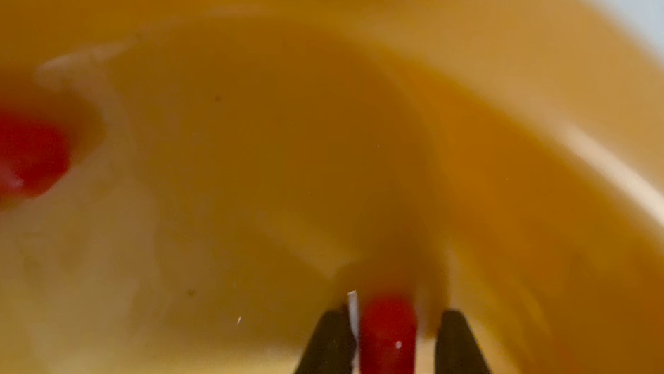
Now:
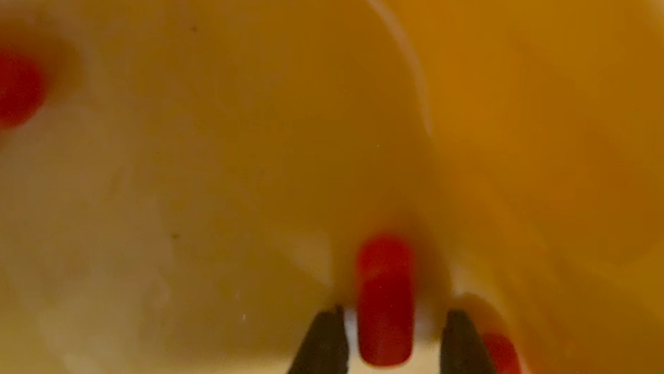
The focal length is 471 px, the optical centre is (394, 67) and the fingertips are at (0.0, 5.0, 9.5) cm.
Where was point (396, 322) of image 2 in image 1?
out of view
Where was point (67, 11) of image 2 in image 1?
[97, 82]
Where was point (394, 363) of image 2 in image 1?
out of view
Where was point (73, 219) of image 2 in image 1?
[91, 275]
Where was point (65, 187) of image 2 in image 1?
[85, 246]
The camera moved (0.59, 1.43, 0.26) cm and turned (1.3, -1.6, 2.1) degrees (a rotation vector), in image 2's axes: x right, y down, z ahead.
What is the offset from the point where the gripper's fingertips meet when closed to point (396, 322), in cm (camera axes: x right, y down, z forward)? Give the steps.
In image 1: out of view, so can't triangulate
Depth ~ 8.9 cm
Right of the camera ~ 0.0 cm
Down from the camera ~ 4.5 cm
From the fingertips = (right, down, depth) - fingertips = (0.0, 4.5, 8.9) - (0.0, 5.0, 9.5) = (0.0, -0.5, -0.6) cm
Would the fingertips close on that exact spot? yes
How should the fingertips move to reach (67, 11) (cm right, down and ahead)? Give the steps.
In image 1: (97, 82)
Lens distortion: small
Corrected for the turn = (97, 82) rotated by (-1.3, 1.6, -2.1) degrees = (116, 103)
Parallax in y = 103 - 11 = 92 px
Pixels from centre = 103 - 67 = 36 px
Depth = (focal length * move down - pixels from centre * move ahead) / parallax = (471 * 1.43 - 36 * 0.26) / 92 = (673.53 - 9.36) / 92 = 664.17 / 92 = 7.2 cm
Right of the camera = (x - centre x) * depth / focal length = (67 - 394) * 7.2 / 471 = -5.0 cm
Down from the camera = (y - centre y) * depth / focal length = (11 - 67) * 7.2 / 471 = -0.9 cm
From the fingertips = (right, down, depth) - fingertips = (-5.0, -0.9, 7.2) - (0.0, 5.0, 9.5) = (-5.0, -5.9, -2.3) cm
Would the fingertips close on that exact spot? no
